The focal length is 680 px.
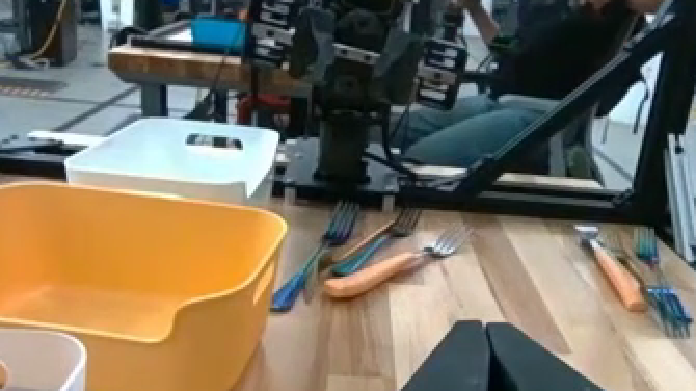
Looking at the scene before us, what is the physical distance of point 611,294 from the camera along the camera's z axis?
0.582m

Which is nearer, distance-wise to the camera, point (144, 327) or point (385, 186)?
point (144, 327)

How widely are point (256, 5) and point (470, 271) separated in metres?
0.294

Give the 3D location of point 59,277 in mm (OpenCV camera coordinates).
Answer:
(-207, 61, 513)

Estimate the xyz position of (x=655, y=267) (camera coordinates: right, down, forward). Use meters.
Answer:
(0.312, 0.072, 0.649)

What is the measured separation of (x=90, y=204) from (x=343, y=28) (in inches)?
9.55

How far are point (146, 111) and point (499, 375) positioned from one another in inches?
73.42

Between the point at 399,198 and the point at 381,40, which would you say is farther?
the point at 399,198

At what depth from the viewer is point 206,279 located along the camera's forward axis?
0.497m

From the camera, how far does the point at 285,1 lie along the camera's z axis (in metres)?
0.575

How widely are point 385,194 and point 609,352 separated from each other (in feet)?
1.099

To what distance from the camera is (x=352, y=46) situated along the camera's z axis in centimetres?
57.4

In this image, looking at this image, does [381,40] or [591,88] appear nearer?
[381,40]

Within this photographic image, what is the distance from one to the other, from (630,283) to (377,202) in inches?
11.41

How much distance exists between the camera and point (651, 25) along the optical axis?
2.352ft

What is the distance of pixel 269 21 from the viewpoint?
57.9 cm

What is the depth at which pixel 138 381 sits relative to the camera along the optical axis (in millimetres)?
381

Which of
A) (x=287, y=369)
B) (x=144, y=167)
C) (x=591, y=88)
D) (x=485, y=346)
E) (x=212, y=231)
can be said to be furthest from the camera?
(x=591, y=88)

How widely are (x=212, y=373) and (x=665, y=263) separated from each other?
485 millimetres

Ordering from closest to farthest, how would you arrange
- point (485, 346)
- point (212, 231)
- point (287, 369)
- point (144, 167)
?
point (485, 346)
point (287, 369)
point (212, 231)
point (144, 167)

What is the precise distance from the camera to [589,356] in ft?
1.557

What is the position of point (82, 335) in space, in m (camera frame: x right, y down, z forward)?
(-0.140, 0.075, 0.372)

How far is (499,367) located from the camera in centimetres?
8.5
